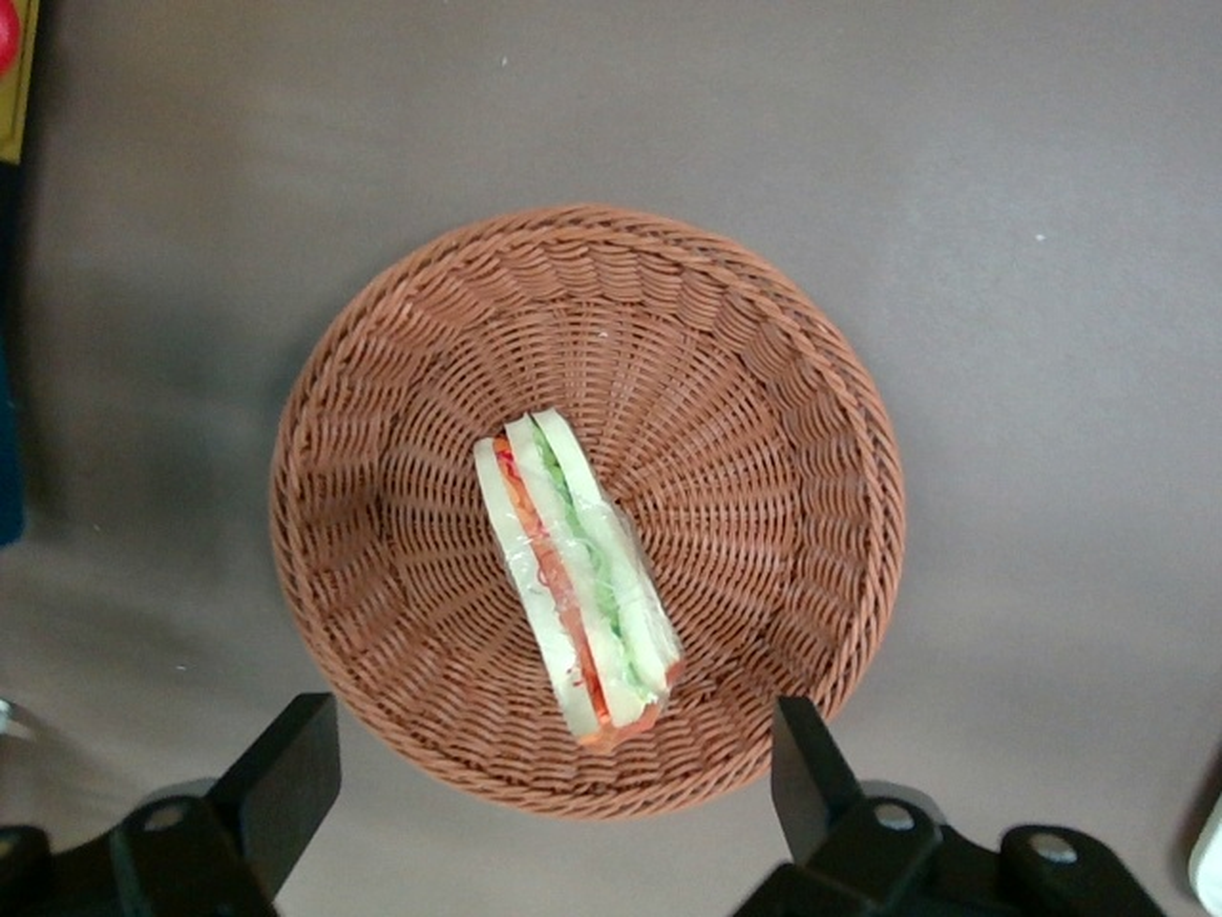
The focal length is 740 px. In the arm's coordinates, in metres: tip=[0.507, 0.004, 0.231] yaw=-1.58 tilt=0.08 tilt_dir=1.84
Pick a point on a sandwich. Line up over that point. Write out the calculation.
Sandwich: pixel (575, 583)
Going straight down, the gripper lands at: (614, 520)
Error right in the picture ≈ -0.015 m
Error up in the picture ≈ -0.020 m
Picture right, in the arm's axes = (cos(yaw), sin(yaw)) = (cos(-1.58), sin(-1.58)) = (-0.009, -1.000)
Picture up, in the arm's axes = (-sin(yaw), cos(yaw)) = (1.000, -0.009)
Move = error right · picture right + error up · picture up = -0.015 · (-0.009, -1.000) + (-0.020) · (1.000, -0.009) = (-0.020, 0.015) m
Target = tip + move = (0.507, 0.004) + (-0.020, 0.015) = (0.487, 0.019) m
Length of the move = √((-0.020)² + 0.015²) = 0.025 m
Lined up before moving (within 0.02 m)? 0.025 ≥ 0.02, so no
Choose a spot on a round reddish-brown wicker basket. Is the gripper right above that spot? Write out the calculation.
Round reddish-brown wicker basket: pixel (382, 383)
Going straight down, the gripper lands at: (614, 520)
Error right in the picture ≈ -0.116 m
Error up in the picture ≈ 0.057 m
Picture right, in the arm's axes = (cos(yaw), sin(yaw)) = (cos(-1.58), sin(-1.58)) = (-0.009, -1.000)
Picture up, in the arm's axes = (-sin(yaw), cos(yaw)) = (1.000, -0.009)
Move = error right · picture right + error up · picture up = -0.116 · (-0.009, -1.000) + 0.057 · (1.000, -0.009) = (0.058, 0.115) m
Target = tip + move = (0.507, 0.004) + (0.058, 0.115) = (0.565, 0.119) m
Length of the move = √(0.058² + 0.115²) = 0.129 m
Lined up (within 0.02 m)? 0.129 ≥ 0.02, so no
